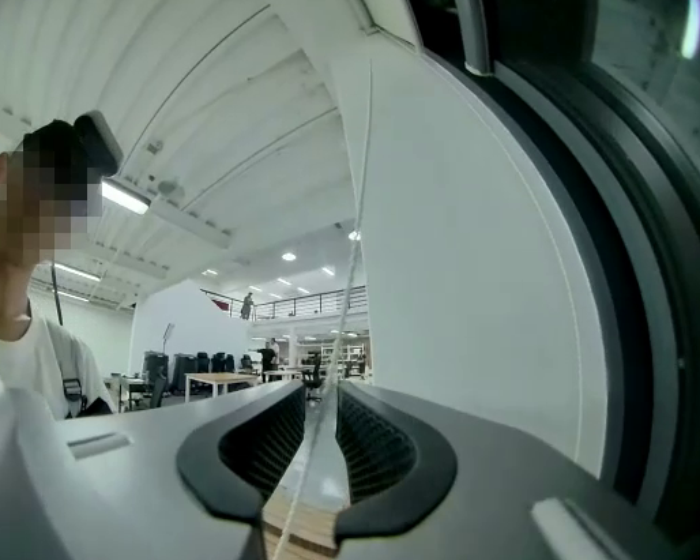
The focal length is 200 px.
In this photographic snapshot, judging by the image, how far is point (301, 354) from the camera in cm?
443.9

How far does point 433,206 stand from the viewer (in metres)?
0.22

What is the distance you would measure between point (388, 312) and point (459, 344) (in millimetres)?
73

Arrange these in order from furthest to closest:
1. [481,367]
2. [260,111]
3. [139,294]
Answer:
1. [139,294]
2. [260,111]
3. [481,367]

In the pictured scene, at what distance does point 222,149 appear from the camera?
45.70 inches

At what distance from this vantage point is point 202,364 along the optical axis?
3.48 metres

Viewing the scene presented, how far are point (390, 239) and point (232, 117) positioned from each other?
4.750 feet

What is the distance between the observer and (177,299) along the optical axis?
11.063 feet

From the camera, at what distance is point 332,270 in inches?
156.20

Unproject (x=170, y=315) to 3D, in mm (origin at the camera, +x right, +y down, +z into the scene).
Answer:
(-3568, 711, 3213)

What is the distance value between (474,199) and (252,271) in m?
4.23

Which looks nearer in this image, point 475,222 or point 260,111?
point 475,222

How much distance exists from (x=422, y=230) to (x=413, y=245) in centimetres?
2.0

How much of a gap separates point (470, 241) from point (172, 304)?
4826mm

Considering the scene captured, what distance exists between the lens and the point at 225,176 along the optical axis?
1377 mm

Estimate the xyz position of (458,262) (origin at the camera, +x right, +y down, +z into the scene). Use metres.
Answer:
(0.106, -0.017, 0.193)

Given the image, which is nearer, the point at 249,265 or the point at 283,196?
the point at 283,196

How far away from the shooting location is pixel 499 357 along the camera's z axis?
0.509ft

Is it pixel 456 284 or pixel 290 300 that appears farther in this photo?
pixel 290 300

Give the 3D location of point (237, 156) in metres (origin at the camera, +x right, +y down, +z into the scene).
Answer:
(-0.799, -0.919, 1.244)

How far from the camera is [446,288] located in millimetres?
191

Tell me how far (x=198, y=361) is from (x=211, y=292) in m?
1.53

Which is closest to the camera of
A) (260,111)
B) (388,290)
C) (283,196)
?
(388,290)
